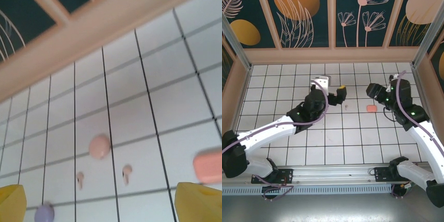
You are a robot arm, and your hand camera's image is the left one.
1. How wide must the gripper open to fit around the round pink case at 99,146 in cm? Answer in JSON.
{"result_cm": 4.8}
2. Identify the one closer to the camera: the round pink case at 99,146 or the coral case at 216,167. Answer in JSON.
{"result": "coral case"}
